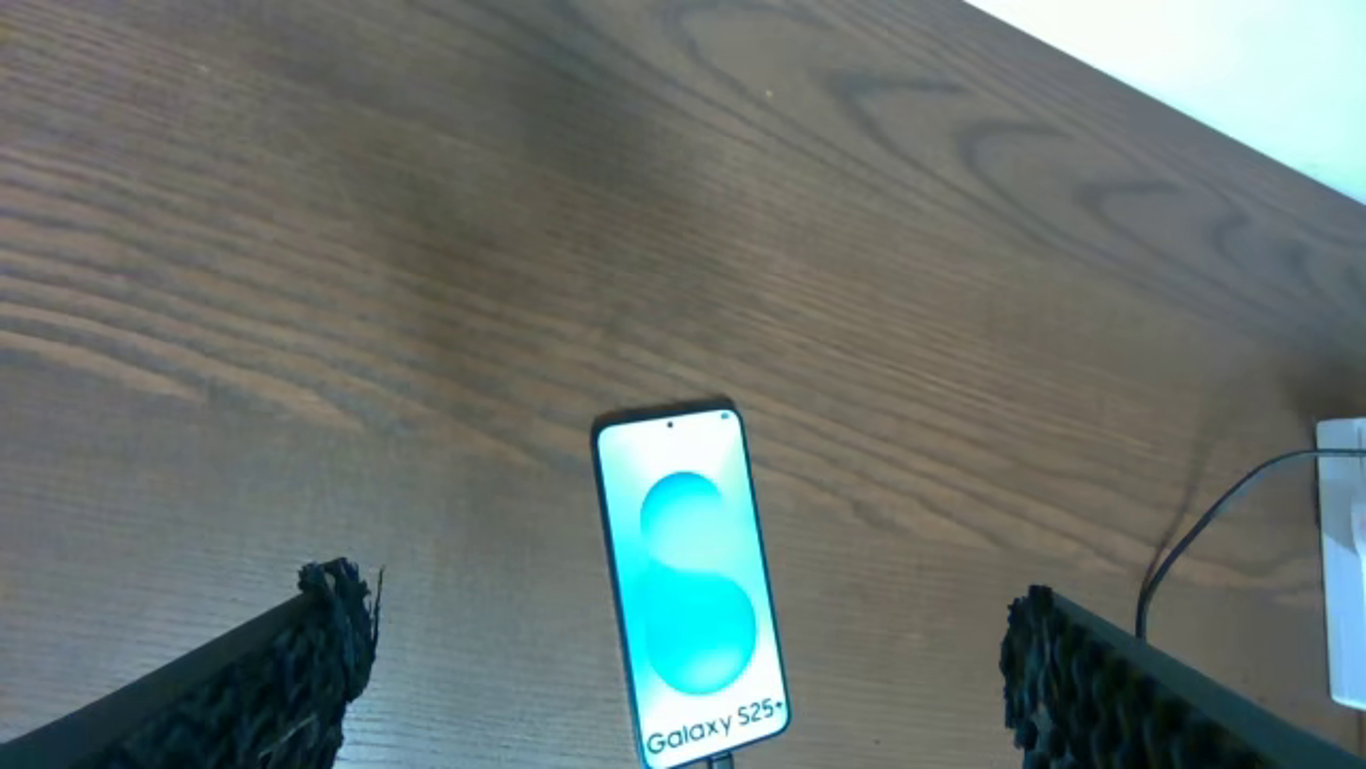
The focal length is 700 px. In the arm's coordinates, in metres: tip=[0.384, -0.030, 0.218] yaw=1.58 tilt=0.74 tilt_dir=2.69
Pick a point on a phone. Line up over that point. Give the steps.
Phone: pixel (671, 456)
Spot straight below the gripper: (489, 556)
Gap right in the picture: about 0.078 m
Gap up in the picture: about 0.045 m
Picture right, in the arm's axes = (cos(yaw), sin(yaw)) = (cos(1.58), sin(1.58)) = (-0.009, 1.000)
Picture up, in the arm's axes = (-sin(yaw), cos(yaw)) = (-1.000, -0.009)
Move = gap right * picture right + gap up * picture up = 0.078 * (-0.009, 1.000) + 0.045 * (-1.000, -0.009) = (-0.046, 0.078) m
Goal = tip + move = (0.384, -0.030) + (-0.046, 0.078) = (0.338, 0.048) m
Distance to move = sqrt((-0.046)^2 + 0.078^2) = 0.091 m
Lined up before moving (within 0.02 m)? 0.091 >= 0.02, so no
